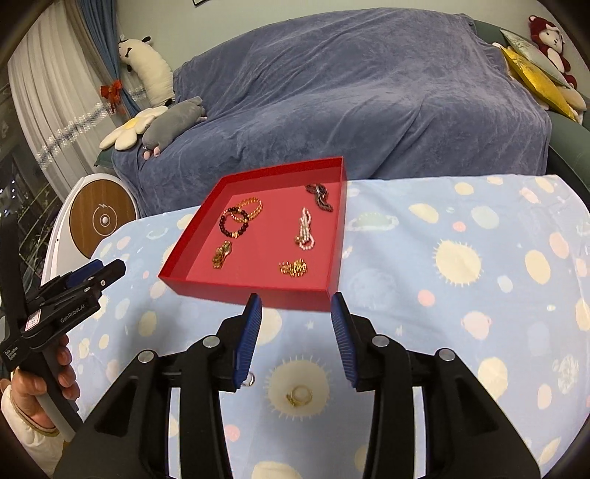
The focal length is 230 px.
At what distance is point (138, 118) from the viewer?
1030 mm

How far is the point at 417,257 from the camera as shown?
24.2cm

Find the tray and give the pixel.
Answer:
(258,291)

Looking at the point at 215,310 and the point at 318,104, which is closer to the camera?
the point at 215,310

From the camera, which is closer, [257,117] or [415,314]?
[415,314]

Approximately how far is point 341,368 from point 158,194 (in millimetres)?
1233

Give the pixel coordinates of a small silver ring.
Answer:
(251, 380)

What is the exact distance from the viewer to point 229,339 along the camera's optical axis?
0.078 m

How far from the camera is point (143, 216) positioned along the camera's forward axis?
1143 mm

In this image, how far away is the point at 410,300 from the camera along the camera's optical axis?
0.691ft

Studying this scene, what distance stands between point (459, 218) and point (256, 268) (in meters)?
0.297

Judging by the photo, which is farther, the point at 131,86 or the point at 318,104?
the point at 131,86

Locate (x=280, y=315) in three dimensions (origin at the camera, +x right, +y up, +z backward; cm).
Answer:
(-1.6, -8.6, -24.7)

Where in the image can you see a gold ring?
(299, 395)

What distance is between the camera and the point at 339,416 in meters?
0.155

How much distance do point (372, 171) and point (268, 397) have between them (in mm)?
749

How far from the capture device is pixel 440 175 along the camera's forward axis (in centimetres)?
67.1

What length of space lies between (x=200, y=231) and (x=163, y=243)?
124 millimetres

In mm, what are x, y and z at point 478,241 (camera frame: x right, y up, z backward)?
(239, -3, -226)

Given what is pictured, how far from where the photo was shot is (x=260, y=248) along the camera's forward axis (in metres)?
0.329
